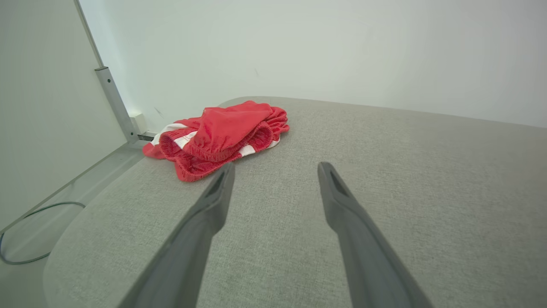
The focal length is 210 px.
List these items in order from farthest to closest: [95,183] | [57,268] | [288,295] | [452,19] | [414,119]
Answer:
[95,183], [452,19], [414,119], [57,268], [288,295]

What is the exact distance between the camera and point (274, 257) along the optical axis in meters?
0.192

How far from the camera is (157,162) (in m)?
0.310

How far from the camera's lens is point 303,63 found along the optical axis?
61.3cm

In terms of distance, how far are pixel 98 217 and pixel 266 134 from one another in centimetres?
23.4

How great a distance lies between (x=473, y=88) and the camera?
520mm

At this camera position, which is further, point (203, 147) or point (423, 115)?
point (423, 115)

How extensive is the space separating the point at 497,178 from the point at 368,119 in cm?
20.1

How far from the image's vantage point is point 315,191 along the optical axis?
24.2 centimetres

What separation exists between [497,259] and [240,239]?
23.7 centimetres

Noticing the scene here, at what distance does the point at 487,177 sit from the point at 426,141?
8.9cm

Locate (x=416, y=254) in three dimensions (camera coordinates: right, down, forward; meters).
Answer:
(0.130, 0.083, 0.183)

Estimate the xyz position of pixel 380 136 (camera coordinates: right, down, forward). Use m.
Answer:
(0.171, -0.043, 0.326)

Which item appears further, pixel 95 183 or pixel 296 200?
pixel 95 183

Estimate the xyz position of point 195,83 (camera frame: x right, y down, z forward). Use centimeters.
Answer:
(-28.5, -29.2, 74.9)

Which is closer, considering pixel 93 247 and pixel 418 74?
pixel 93 247

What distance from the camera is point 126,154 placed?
856 mm

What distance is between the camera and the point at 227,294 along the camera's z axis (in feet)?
0.566

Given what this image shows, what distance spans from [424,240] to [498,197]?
11.8cm

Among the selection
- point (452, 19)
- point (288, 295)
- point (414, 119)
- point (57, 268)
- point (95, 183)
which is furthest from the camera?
point (95, 183)

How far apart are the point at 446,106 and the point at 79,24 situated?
3.812ft

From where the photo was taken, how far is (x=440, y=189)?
0.232 metres

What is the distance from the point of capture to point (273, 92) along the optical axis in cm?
68.5
